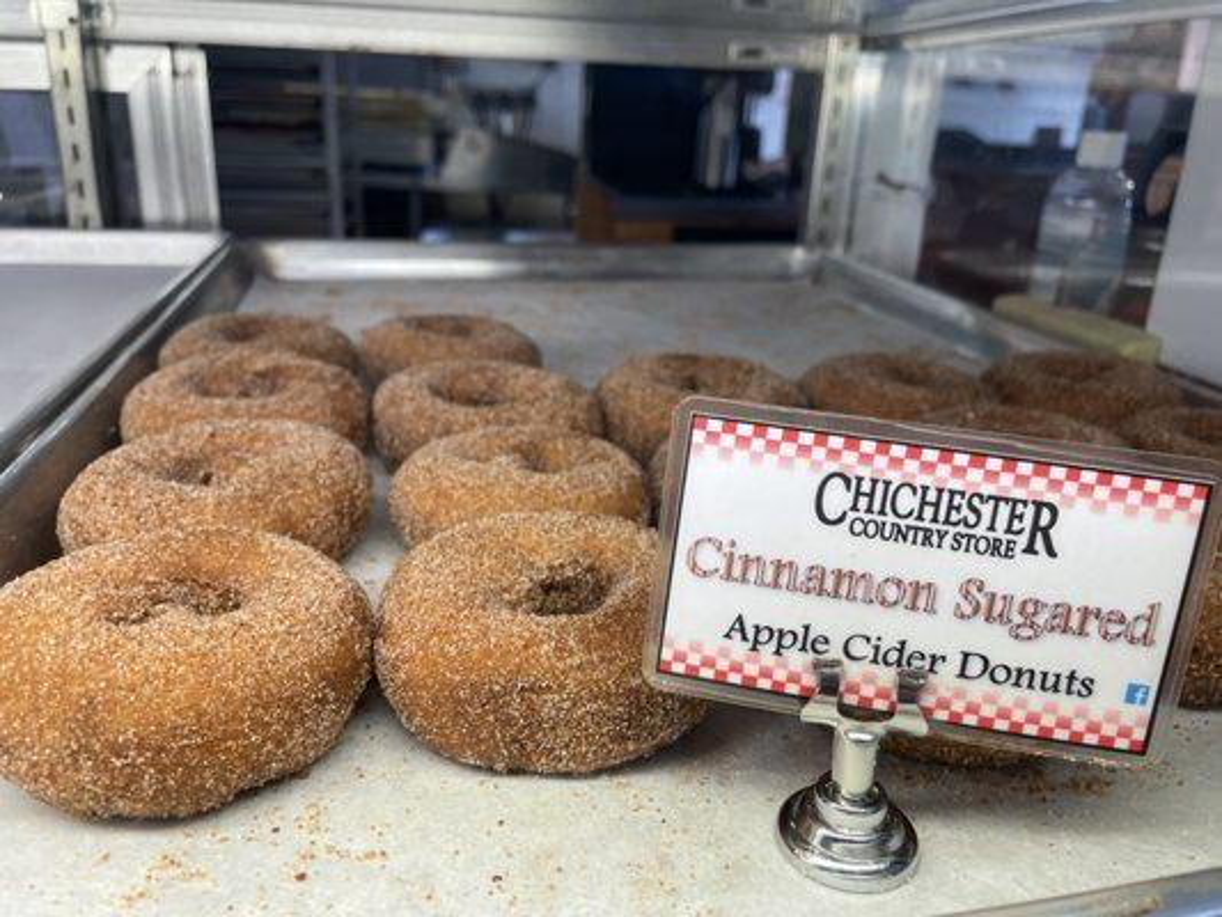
Prompt: Estimate depth: the chrome sign stand at (851, 794). Answer in inches. Digits only.
Response: 12.6

Prompt: Compute the depth of the apple cider donut at (528, 645) in camera coordinates. Answer in inches. Digits only.
Response: 13.6

Prompt: How far back from the lens is the printed sign card at (931, 574) (inches)? Digits only.
Response: 12.1

Prompt: How far do you reckon the printed sign card at (931, 574) is from the chrome sign stand at (851, 794) (inches)? Digits only.
Response: 1.8

Prompt: Depth to point (805, 686), please. Answer in inches. Digits only.
Response: 12.4

